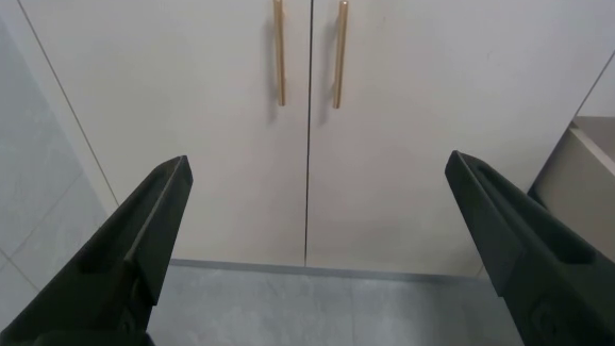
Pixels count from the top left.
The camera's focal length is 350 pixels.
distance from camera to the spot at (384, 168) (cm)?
~59.8 cm.
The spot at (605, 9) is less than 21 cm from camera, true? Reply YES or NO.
NO.
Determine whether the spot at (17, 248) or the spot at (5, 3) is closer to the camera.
The spot at (5, 3).
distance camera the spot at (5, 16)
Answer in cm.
~44.6 cm.
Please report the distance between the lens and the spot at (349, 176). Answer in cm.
~61.1 cm.
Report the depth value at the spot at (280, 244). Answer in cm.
~75.7 cm.
